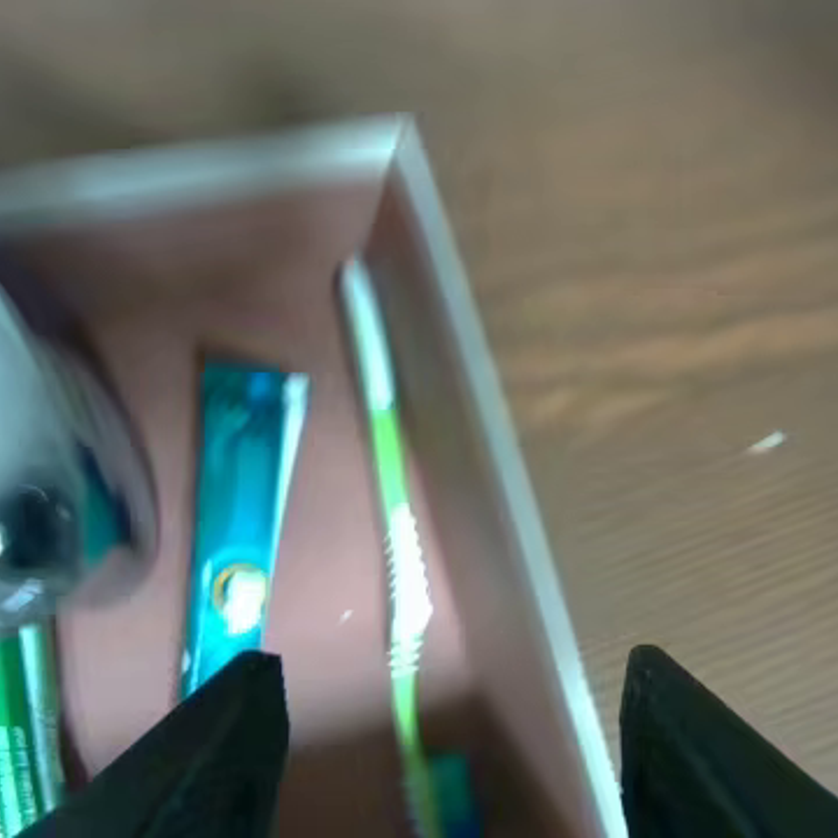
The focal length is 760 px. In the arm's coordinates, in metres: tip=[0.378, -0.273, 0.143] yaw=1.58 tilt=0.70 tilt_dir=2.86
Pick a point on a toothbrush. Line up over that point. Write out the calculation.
Toothbrush: pixel (406, 550)
Spot straight below the gripper: (320, 621)
Error right in the picture ≈ 0.027 m
Error up in the picture ≈ 0.022 m
Picture right, in the arm's axes = (cos(yaw), sin(yaw)) = (cos(1.58), sin(1.58)) = (-0.009, 1.000)
Picture up, in the arm's axes = (-sin(yaw), cos(yaw)) = (-1.000, -0.009)
Move = error right * picture right + error up * picture up = 0.027 * (-0.009, 1.000) + 0.022 * (-1.000, -0.009) = (-0.022, 0.027) m
Target = tip + move = (0.378, -0.273) + (-0.022, 0.027) = (0.356, -0.246) m
Distance to move = sqrt((-0.022)^2 + 0.027^2) = 0.035 m
Lined up to begin with (within 0.02 m)? 0.035 >= 0.02, so no
